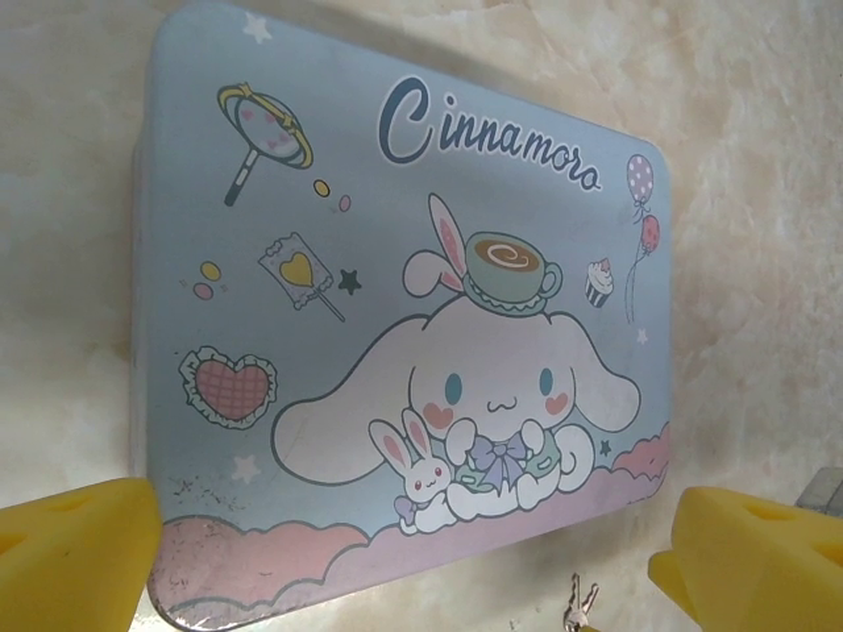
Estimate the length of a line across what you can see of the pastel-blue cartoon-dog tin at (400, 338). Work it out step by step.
Real size ≈ 12.8 cm
Opposite edges: (399, 577), (402, 61)
Size in the image = √((402 − 399)² + (577 − 61)²) = 516 px
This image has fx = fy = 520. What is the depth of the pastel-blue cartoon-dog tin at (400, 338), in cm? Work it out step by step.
Distance from the camera = focal length × real size ÷ size in the image = 520 × 12.8 ÷ 516 = 12.9 cm
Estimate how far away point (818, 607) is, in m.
0.06
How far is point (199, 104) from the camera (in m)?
0.10
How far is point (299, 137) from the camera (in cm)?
11.4
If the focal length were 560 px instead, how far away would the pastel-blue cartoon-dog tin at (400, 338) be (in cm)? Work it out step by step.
Distance from the camera = focal length × real size ÷ size in the image = 560 × 12.8 ÷ 516 = 13.9 cm
